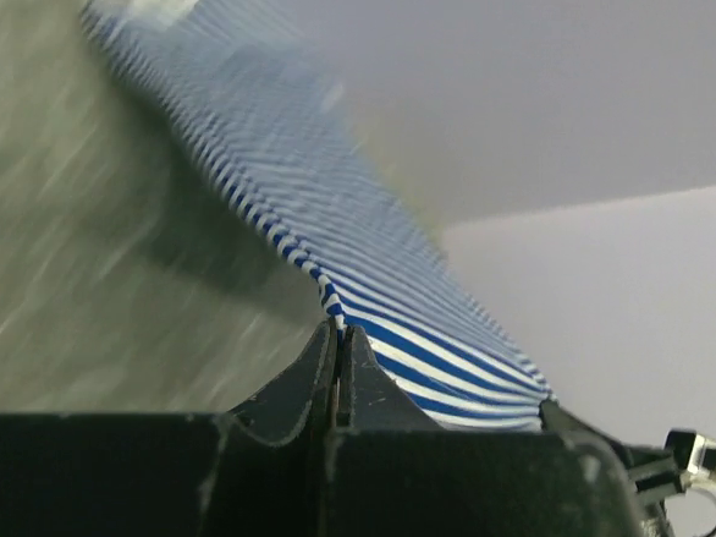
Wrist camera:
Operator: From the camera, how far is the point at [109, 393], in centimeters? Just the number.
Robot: 35.5
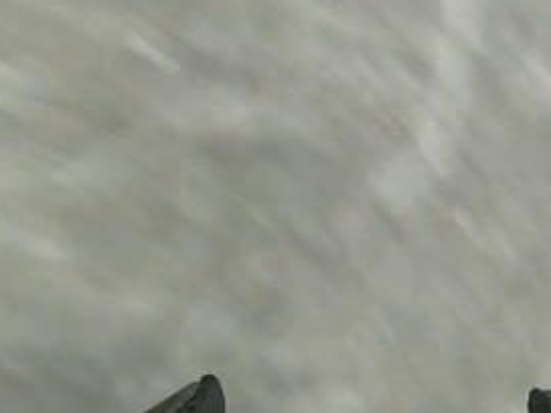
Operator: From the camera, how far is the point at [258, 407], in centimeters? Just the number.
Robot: 36.2
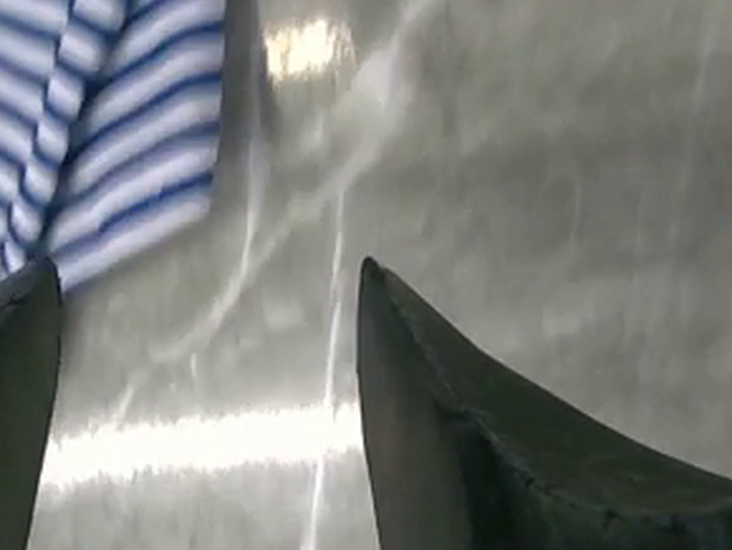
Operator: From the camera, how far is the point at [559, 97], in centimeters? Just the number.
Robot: 19.9
